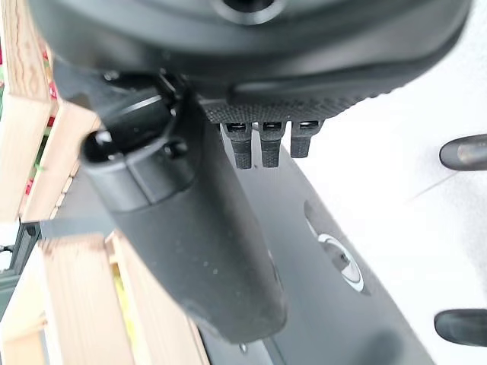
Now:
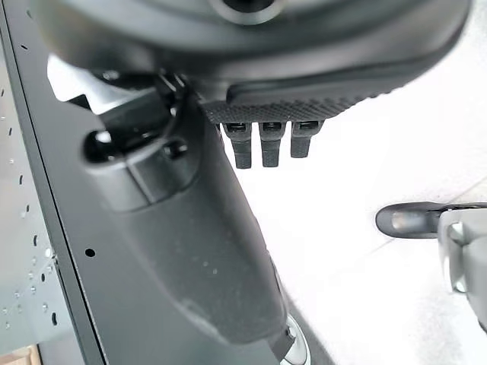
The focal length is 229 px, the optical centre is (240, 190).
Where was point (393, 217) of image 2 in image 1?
[459, 149]
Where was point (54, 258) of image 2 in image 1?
hidden
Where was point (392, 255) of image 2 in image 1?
[450, 188]
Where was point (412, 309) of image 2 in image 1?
[467, 238]
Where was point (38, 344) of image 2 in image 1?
hidden
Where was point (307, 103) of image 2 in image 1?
on the gripper
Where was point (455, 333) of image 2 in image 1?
out of view
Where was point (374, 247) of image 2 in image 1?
[431, 182]
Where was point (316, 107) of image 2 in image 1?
on the gripper
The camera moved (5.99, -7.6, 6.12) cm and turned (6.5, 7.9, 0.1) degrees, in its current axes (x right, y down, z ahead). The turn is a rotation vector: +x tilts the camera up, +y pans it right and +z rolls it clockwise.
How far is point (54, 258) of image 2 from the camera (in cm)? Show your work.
Same point in image 1: hidden, so can't triangulate
Estimated depth ≈ 25.6 cm
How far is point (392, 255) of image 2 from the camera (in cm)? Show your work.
Same point in image 1: (450, 188)
Lens distortion: small
Corrected for the turn = (450, 188) rotated by (-6.5, -7.9, -0.1) degrees = (399, 213)
Parallax in y = 213 - 255 = -42 px
Pixels from centre = 213 - 190 = 23 px
Depth = (focal length * move down - pixels from centre * move ahead) / parallax = (229 * (-7.6) - 23 * 6.12) / (-42) = (-1740.4 - 140.76) / (-42) = -1881.16 / (-42) = 44.8 cm
